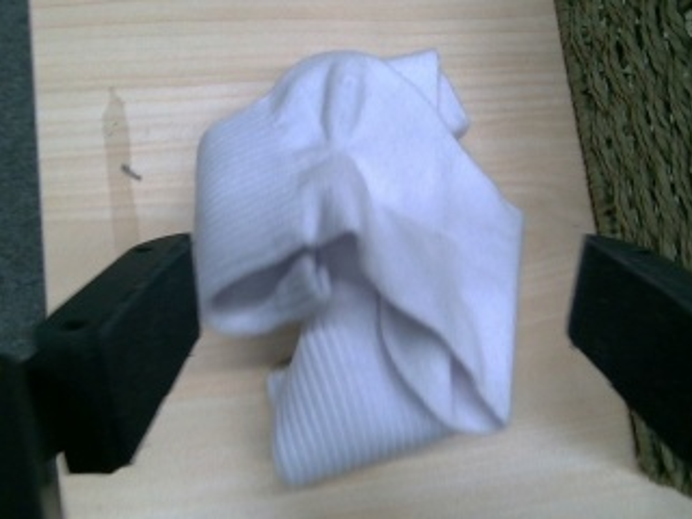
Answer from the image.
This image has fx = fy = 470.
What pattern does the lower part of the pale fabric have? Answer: Ribbed lines
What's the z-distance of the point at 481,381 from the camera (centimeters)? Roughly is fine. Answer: 15
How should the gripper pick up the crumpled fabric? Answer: Close the fingers gently around a raised fold and lift slowly so it doesn't slip out.
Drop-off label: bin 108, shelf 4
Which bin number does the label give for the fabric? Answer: The label says the fabric goes in bin 108.
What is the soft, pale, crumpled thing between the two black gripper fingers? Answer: A piece of fabric, possibly a sock
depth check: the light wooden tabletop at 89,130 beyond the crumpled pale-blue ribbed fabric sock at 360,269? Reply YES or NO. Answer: YES
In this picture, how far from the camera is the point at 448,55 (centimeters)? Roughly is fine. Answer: 21
